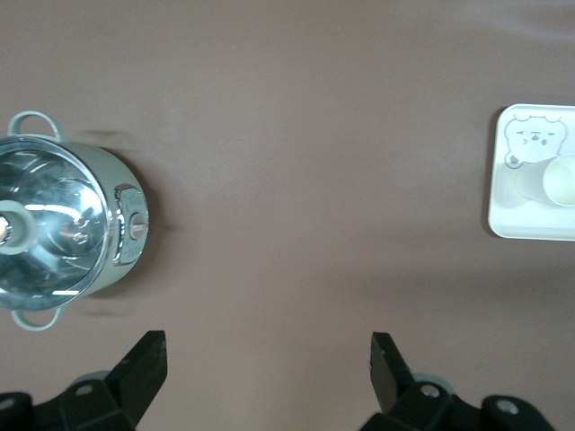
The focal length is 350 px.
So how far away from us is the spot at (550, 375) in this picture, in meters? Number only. 0.610
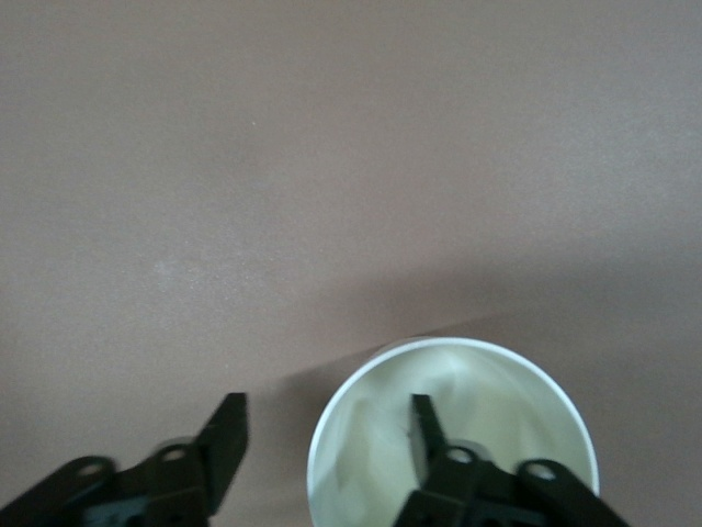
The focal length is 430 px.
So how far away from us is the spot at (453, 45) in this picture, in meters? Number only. 0.200
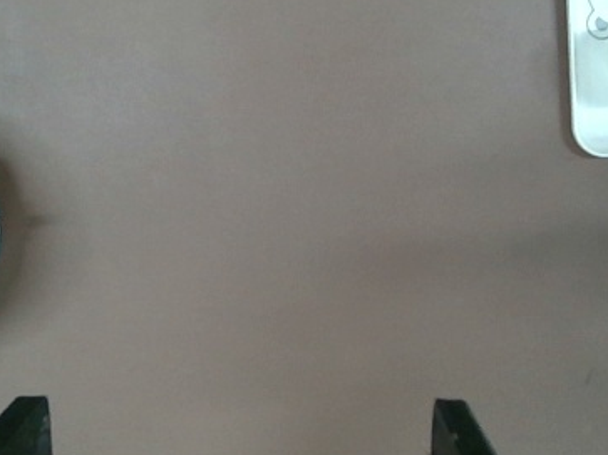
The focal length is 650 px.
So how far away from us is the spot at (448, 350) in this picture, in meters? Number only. 0.687
